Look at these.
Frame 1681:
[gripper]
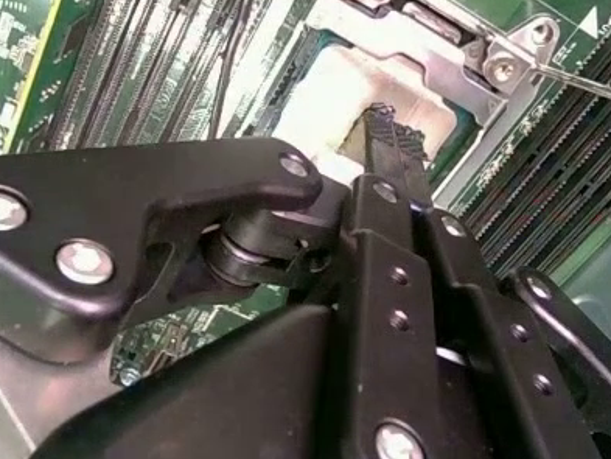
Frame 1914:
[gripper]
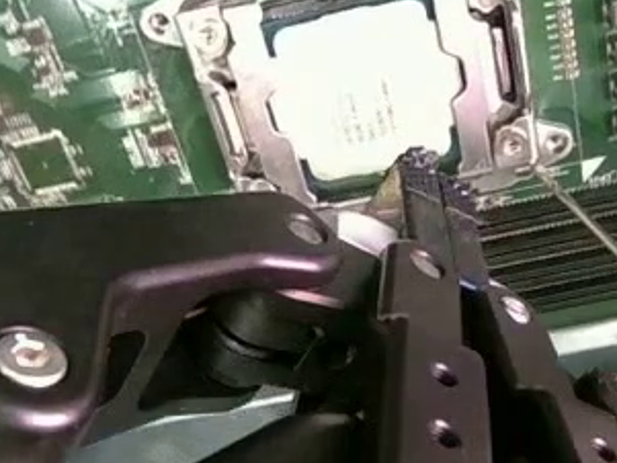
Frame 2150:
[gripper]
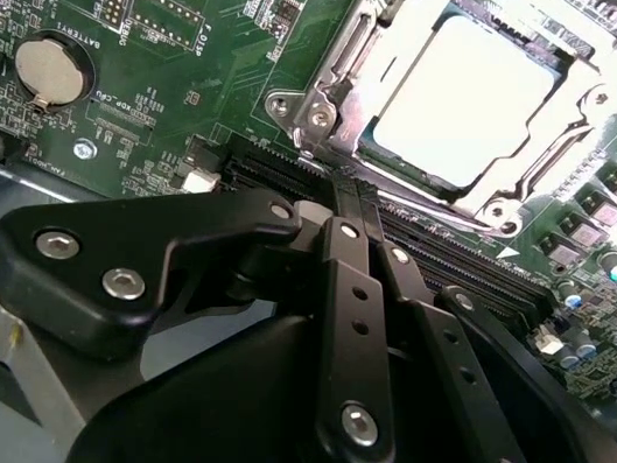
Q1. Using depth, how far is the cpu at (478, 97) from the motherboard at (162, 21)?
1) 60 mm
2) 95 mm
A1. 2) 95 mm

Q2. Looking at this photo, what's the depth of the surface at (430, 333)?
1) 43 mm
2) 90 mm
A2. 2) 90 mm

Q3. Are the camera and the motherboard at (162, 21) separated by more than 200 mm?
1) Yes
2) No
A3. 2) No

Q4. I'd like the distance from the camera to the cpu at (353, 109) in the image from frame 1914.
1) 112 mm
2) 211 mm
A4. 2) 211 mm

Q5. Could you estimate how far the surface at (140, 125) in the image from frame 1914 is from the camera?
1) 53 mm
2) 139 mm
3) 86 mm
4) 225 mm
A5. 4) 225 mm

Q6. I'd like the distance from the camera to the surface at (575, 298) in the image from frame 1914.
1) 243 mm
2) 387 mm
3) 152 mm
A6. 1) 243 mm

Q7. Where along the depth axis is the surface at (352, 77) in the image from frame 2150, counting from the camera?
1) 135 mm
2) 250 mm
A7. 1) 135 mm

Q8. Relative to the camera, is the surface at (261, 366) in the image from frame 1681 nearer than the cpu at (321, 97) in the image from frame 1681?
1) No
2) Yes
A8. 2) Yes

